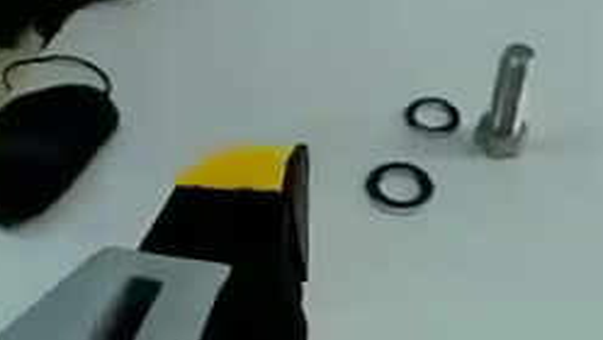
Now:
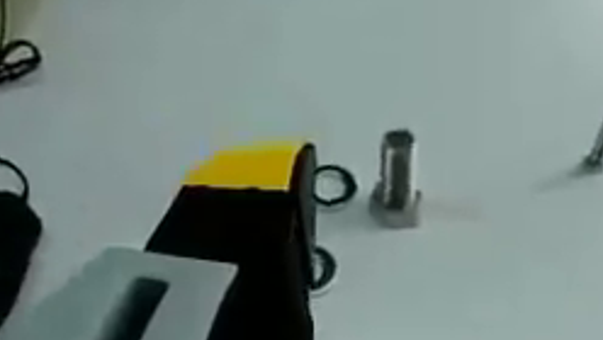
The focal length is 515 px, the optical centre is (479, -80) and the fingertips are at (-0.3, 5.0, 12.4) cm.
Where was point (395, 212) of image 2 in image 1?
[500, 140]
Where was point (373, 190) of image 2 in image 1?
[480, 119]
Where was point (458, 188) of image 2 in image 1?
[559, 129]
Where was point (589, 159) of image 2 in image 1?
out of view
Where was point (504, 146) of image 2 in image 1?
out of view
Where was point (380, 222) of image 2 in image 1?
[483, 149]
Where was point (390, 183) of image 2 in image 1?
[500, 111]
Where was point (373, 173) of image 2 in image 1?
[481, 103]
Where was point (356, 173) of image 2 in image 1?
[459, 106]
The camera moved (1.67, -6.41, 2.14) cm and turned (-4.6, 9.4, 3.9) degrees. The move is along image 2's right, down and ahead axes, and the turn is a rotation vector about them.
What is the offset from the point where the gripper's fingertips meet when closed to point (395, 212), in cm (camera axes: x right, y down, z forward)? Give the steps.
Same point in image 1: (500, 140)
Lens distortion: too large to triangulate
Estimated depth ≈ 26.5 cm
Right of the camera ≈ -5.0 cm
Down from the camera ≈ 17.2 cm
From the fingertips = (right, down, depth) − fingertips = (-5.0, 17.2, 26.5) − (-0.3, 5.0, 12.4) = (-4.7, 12.2, 14.1) cm
Between the fingers? no
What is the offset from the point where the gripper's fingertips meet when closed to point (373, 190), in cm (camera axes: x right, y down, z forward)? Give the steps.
Same point in image 1: (480, 119)
Lens distortion: too large to triangulate
Estimated depth ≈ 27.4 cm
Right of the camera ≈ -6.4 cm
Down from the camera ≈ 16.3 cm
From the fingertips = (right, down, depth) − fingertips = (-6.4, 16.3, 27.4) − (-0.3, 5.0, 12.4) = (-6.1, 11.3, 15.0) cm
Between the fingers? no
